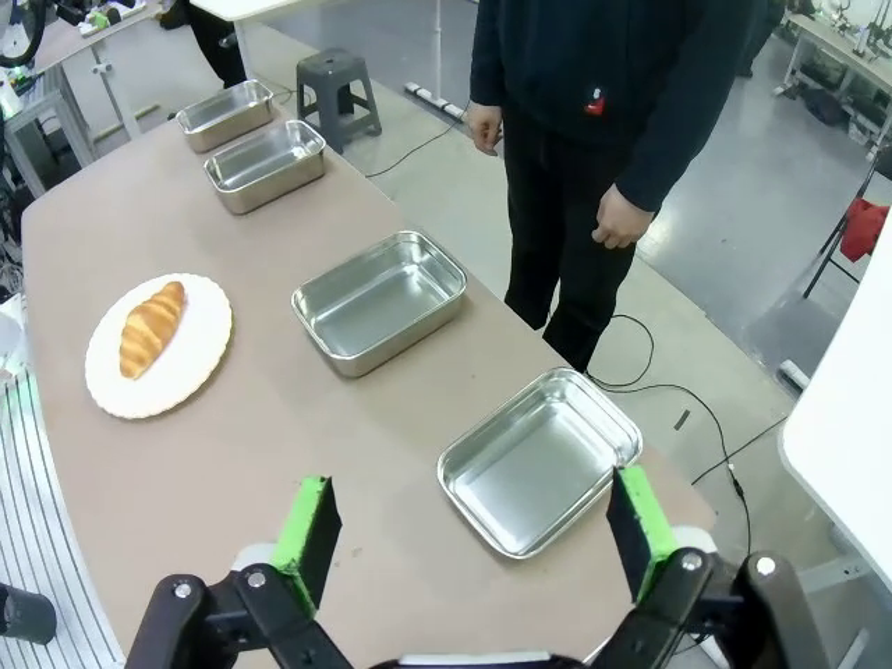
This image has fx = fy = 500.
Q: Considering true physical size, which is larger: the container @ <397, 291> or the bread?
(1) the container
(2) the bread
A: 1
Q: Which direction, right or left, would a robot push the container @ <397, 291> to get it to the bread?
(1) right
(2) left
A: 2
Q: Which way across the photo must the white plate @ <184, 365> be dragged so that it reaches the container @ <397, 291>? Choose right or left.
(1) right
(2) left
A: 1
